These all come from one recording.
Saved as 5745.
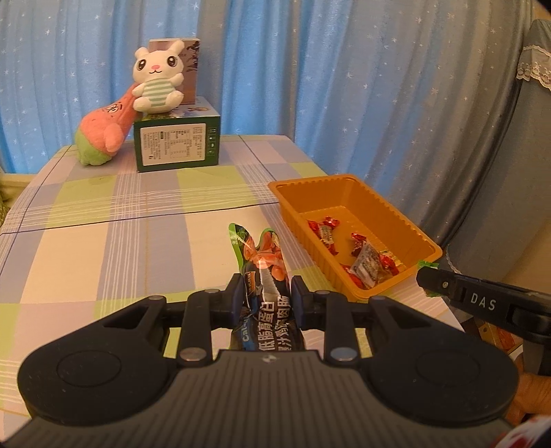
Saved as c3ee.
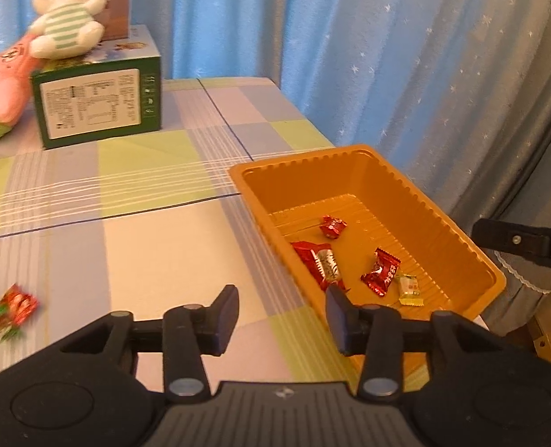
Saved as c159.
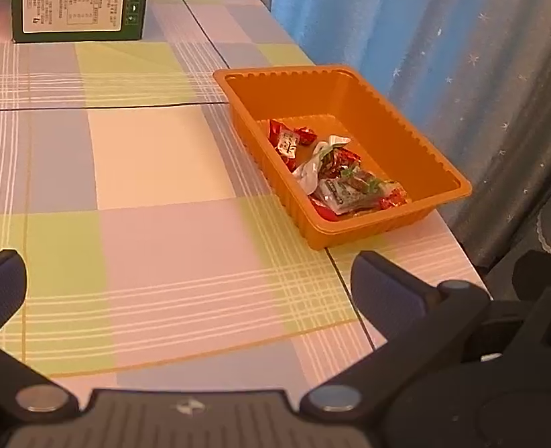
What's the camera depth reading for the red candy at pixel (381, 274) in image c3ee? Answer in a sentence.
It's 13.7 inches away.
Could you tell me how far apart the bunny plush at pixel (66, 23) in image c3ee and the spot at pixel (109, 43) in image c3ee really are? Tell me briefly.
roughly 4.5 inches
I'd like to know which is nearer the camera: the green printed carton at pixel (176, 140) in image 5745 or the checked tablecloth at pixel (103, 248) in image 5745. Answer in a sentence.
The checked tablecloth is nearer the lens.
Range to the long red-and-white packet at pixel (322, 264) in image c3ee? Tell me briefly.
About 12.8 inches.
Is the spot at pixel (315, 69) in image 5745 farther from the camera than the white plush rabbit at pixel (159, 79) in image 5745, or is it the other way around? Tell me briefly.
The spot at pixel (315, 69) in image 5745, I'd say.
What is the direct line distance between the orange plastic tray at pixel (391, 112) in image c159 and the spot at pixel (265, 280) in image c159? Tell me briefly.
11.3 inches
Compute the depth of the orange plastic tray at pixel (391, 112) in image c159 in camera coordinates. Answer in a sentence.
It's about 24.2 inches away.
